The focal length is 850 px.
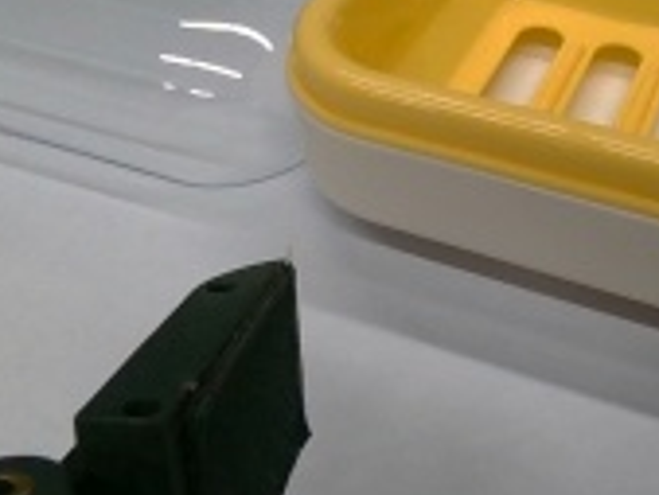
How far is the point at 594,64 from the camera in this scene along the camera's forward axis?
0.581 ft

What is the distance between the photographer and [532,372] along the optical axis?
5.31 inches

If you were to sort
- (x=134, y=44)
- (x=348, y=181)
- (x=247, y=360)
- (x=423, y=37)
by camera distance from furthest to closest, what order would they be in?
1. (x=134, y=44)
2. (x=423, y=37)
3. (x=348, y=181)
4. (x=247, y=360)

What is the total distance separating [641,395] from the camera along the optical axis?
5.07 inches

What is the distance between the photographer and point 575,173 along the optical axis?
0.120 metres

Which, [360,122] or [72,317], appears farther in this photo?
[72,317]

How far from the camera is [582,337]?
0.453 ft

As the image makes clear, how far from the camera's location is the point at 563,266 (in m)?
0.134

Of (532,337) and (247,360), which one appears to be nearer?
(247,360)

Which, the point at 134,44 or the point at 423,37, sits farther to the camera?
the point at 134,44

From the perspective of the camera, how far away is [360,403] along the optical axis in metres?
0.136

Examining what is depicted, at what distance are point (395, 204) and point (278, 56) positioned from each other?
0.073m

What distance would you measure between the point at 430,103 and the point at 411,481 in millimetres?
57

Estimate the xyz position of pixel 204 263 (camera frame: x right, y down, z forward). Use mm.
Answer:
(-22, 3, 161)

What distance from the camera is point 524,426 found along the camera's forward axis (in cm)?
12.9

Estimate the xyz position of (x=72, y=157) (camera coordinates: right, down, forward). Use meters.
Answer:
(-0.051, -0.018, 0.186)

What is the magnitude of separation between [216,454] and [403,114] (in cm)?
7.1

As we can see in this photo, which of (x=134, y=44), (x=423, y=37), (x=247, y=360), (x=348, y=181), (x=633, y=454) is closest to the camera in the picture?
(x=247, y=360)

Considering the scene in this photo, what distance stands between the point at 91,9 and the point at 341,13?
0.321 ft

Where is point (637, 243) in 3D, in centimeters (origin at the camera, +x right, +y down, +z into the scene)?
(4.6, -0.1, 12.2)

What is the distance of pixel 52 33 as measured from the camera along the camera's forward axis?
21.9cm

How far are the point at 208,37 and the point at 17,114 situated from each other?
45 millimetres

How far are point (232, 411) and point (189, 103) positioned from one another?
12.7cm
